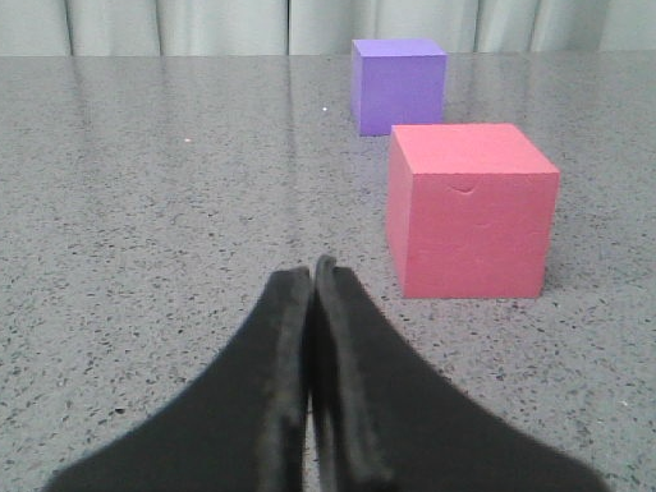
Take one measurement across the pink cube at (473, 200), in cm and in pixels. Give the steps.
True size ~ 8.0 cm
Edge pixels: (473, 124), (473, 297)
Apparent size = 297 - 124 = 173 px
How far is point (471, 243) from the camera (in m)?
0.26
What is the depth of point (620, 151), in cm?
43.3
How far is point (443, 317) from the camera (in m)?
0.26
